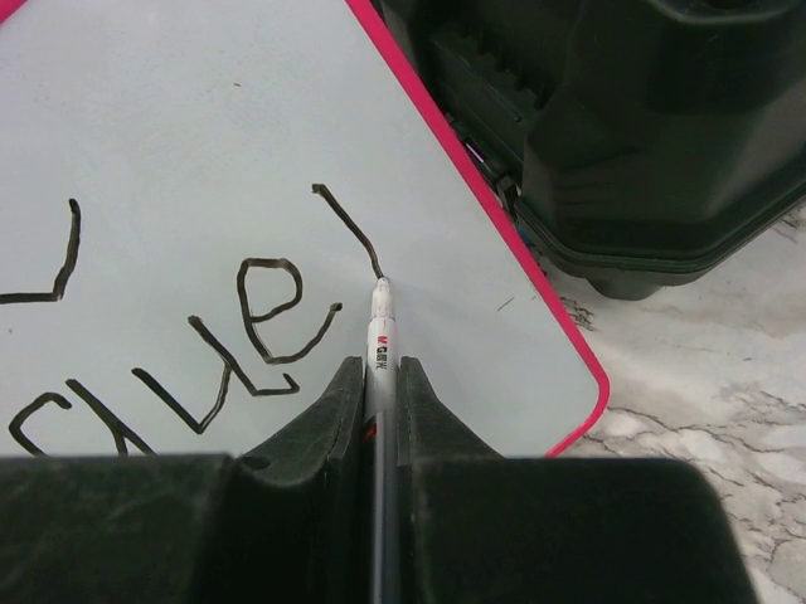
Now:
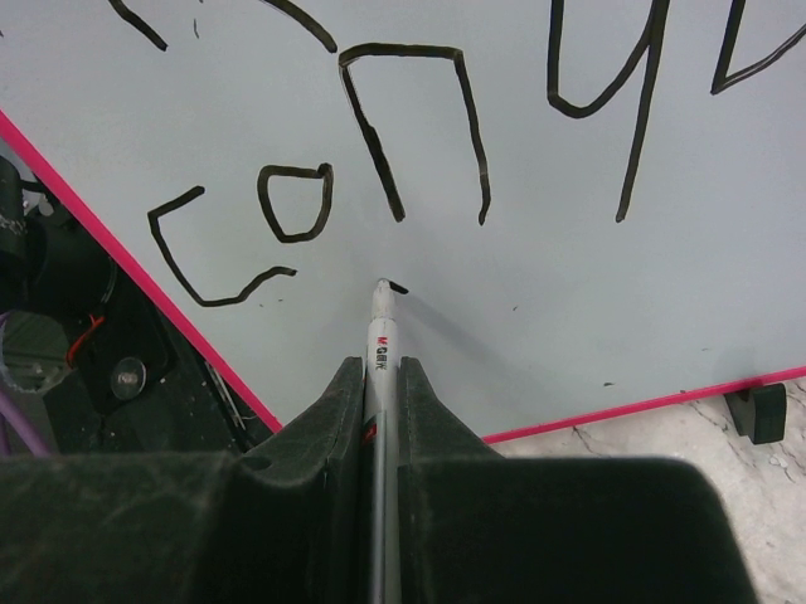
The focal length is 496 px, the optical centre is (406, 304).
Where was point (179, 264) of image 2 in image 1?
out of view
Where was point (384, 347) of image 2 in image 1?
moved
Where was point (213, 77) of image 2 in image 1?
out of view
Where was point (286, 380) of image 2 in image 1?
out of view
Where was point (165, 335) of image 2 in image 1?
out of view
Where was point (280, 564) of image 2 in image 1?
on the gripper
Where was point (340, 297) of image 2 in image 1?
out of view
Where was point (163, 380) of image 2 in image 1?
out of view
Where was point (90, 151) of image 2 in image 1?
out of view
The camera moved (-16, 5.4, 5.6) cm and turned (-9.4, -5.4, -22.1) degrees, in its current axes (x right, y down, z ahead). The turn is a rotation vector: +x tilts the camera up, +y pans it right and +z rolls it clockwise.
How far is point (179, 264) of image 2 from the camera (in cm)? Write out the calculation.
In image 1: out of view, so can't triangulate
Depth: about 17.9 cm
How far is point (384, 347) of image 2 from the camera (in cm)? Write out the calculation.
In image 1: it moved, so can't triangulate
Depth: about 14.8 cm
